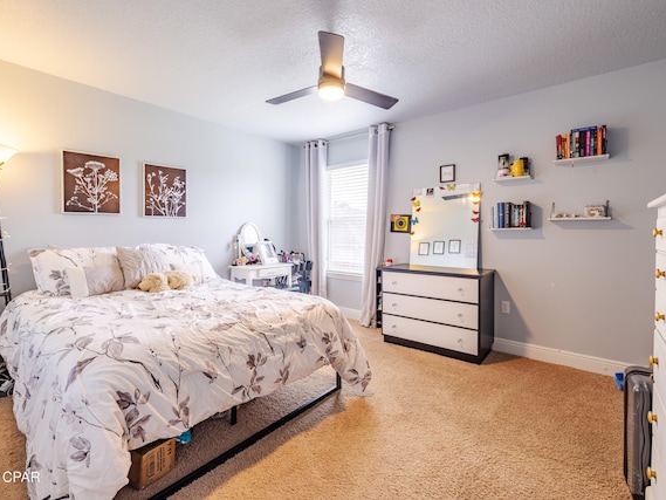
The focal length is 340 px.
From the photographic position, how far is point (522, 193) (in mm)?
3200

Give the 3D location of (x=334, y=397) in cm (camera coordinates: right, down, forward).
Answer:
(1, 105, 241)

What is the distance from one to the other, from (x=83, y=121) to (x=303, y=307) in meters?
2.72

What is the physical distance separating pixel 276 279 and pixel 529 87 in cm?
349

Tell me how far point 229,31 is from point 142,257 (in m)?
1.92

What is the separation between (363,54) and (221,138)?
2284mm

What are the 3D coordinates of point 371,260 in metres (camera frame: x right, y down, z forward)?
(0.47, 0.13, 4.15)

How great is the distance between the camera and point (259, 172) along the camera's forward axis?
4.58m

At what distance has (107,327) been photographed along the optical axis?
160cm

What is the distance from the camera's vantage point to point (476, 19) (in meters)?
2.09

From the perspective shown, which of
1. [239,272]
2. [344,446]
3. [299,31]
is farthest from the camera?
[239,272]

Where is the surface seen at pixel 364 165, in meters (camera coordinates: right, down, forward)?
(0.41, -1.09, 4.38)

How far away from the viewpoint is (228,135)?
4.20 meters

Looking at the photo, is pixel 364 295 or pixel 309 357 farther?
pixel 364 295

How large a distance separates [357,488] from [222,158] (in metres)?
3.73

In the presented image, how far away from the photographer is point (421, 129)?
3.82 metres

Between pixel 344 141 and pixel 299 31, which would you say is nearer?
pixel 299 31

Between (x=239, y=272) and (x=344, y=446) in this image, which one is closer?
(x=344, y=446)

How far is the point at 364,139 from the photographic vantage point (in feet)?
14.3

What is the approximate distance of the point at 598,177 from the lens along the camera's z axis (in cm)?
283

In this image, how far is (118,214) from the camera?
3314mm

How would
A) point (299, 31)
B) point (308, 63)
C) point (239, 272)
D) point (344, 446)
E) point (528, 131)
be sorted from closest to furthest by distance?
point (344, 446) < point (299, 31) < point (308, 63) < point (528, 131) < point (239, 272)

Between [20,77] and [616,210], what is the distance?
495 centimetres
